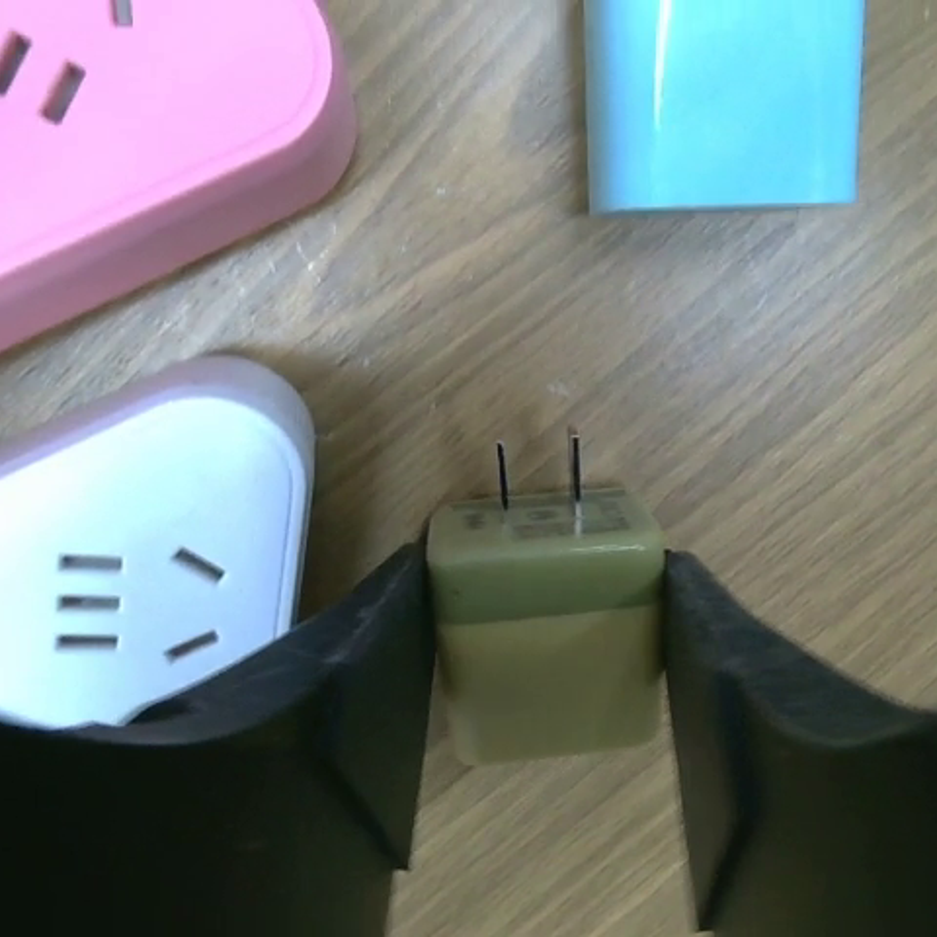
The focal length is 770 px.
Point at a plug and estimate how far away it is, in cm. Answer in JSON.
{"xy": [545, 580], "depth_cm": 12.8}
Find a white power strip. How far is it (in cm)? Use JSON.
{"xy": [129, 537], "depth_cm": 10.9}
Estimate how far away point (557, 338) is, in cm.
14.5
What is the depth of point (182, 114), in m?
0.099
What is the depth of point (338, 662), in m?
0.090
